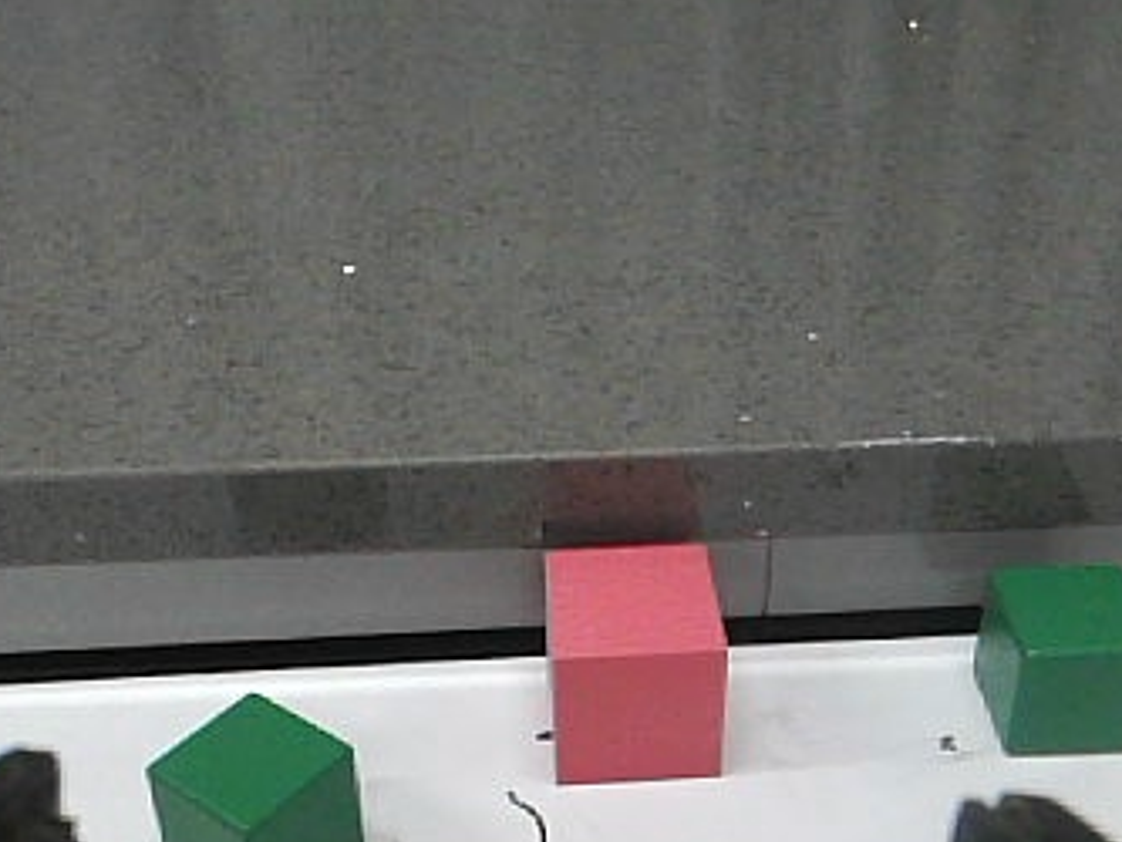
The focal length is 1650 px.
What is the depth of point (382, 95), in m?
0.87
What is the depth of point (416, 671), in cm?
63.5
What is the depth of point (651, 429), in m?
0.60
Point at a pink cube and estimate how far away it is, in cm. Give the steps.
Position in the image: (631, 614)
Opposite edges: (632, 545), (645, 781)
Size in pixels = sqrt((645 - 632)^2 + (781 - 545)^2) = 236 px
Physical size ≈ 8.3 cm
Depth = focal length * physical size / size in pixels = 1650 * 8.3 / 236 = 58.0 cm
